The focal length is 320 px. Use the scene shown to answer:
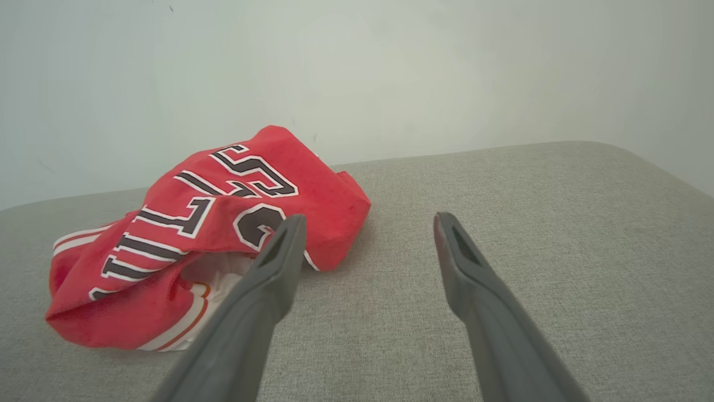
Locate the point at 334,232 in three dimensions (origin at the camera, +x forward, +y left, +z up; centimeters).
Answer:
(22.8, 1.5, -2.2)

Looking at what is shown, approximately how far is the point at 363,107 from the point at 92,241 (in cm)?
46.4

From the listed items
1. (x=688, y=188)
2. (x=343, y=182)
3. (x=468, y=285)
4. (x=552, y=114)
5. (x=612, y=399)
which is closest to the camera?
(x=468, y=285)

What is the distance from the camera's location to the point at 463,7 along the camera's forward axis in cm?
50.5

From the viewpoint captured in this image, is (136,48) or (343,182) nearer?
(343,182)

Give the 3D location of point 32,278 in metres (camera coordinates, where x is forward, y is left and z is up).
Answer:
(0.315, 0.316, -0.075)

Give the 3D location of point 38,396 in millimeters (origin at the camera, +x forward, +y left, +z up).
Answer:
(206, 211, -129)

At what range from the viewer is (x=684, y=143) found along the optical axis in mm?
552

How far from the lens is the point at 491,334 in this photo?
65 millimetres

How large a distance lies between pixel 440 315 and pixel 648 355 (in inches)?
4.74

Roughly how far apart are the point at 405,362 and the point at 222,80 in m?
0.581

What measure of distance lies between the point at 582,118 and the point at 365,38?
420 millimetres

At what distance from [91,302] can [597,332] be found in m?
0.309

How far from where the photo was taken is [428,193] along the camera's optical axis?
0.344 meters

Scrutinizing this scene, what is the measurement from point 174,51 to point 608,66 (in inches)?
29.73

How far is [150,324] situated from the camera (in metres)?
0.196

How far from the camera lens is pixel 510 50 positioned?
20.61 inches

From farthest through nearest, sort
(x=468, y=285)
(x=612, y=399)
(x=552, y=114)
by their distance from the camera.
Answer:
(x=552, y=114) > (x=612, y=399) > (x=468, y=285)

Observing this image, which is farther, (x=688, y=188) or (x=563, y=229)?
(x=688, y=188)

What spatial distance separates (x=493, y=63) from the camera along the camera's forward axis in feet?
1.756

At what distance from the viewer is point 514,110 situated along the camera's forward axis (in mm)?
566

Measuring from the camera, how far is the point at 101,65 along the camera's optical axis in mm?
602

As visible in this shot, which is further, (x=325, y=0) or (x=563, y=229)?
(x=325, y=0)
